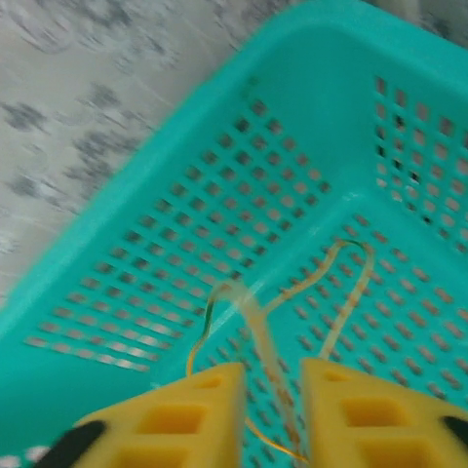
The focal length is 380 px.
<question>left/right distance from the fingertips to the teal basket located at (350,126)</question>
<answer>0.039 m right</answer>
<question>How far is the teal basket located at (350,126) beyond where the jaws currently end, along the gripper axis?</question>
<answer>0.117 m</answer>
